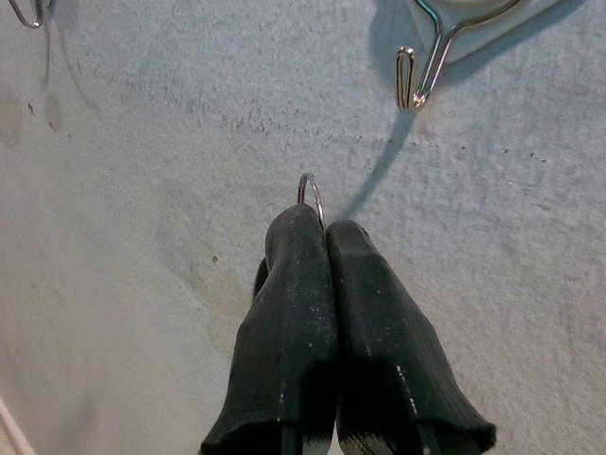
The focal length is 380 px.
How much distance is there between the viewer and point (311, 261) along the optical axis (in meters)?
0.074

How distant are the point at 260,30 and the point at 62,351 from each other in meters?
0.462

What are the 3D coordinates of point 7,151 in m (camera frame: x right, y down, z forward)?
(-0.272, -0.068, 0.351)

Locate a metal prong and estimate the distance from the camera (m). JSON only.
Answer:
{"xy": [410, 78], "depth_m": 0.111}

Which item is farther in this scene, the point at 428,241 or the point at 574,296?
the point at 428,241

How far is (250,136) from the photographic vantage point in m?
0.157

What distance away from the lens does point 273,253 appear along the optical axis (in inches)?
3.25

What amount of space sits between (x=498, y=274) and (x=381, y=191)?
44mm

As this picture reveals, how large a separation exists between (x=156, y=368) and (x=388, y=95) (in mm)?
266

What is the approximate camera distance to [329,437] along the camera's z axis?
2.46 inches

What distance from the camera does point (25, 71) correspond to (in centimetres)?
27.4

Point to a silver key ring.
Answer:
[309, 194]

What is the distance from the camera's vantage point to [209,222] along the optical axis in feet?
0.629

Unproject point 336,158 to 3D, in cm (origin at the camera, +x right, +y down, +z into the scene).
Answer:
(1.2, -2.3, 13.5)

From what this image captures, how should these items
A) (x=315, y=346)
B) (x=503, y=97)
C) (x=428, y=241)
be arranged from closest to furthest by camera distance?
(x=315, y=346) → (x=503, y=97) → (x=428, y=241)

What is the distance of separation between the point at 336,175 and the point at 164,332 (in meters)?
0.188

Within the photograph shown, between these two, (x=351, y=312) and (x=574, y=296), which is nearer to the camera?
(x=351, y=312)

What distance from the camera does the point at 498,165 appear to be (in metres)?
0.104

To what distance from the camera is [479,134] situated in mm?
105
